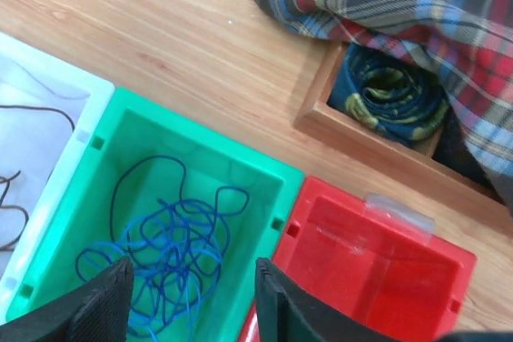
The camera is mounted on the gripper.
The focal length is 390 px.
Operator: Tell me if the tool tip is pointed at the green bin @ (202,138) with no more than 3.5 centimetres of miss. True or false?
Robot: True.
Operator: Compute the lateral displacement of the red bin @ (374,264) from the center of the fingertips. Use centimeters.
Robot: 13.6 right
Operator: Is the white bin @ (3,64) left or right of the robot hand?
Robot: left
Operator: How far is the red bin @ (374,264) beyond where the jaws currently end, along the gripper axis, in centimeters? Just the number.
Robot: 9.1
